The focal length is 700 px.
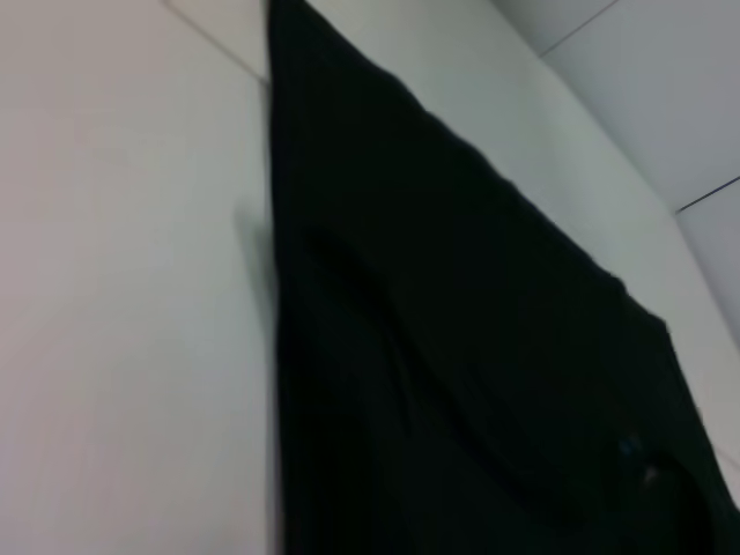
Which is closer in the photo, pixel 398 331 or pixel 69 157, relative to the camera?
pixel 69 157

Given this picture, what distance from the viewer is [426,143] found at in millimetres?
462

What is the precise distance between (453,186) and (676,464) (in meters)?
0.260

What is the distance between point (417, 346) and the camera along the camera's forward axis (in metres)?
0.318

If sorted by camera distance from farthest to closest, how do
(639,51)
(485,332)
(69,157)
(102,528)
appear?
(639,51)
(485,332)
(69,157)
(102,528)

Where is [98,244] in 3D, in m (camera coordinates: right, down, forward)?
(-0.079, -0.011, 0.213)

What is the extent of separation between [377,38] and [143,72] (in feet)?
0.861

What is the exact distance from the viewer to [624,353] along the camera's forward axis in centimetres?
55.7

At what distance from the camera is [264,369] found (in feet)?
0.793

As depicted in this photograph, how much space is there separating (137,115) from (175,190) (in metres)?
0.032

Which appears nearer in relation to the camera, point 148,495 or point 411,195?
point 148,495

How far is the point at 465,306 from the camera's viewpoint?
38.3 cm

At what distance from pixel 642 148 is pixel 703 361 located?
0.425 metres

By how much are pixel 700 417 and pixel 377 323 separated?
443mm

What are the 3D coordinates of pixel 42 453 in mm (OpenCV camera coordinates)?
(-76, 41, 168)

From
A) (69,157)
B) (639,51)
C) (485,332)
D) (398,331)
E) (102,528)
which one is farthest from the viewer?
(639,51)

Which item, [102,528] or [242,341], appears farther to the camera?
[242,341]

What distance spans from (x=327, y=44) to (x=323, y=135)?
9.1 centimetres

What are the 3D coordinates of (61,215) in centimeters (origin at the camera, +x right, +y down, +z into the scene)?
(-8.8, -1.9, 20.8)

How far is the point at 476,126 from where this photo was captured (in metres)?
0.580

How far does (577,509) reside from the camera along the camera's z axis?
1.178 feet

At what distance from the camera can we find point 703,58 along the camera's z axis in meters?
0.993

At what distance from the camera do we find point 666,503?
46.3 centimetres
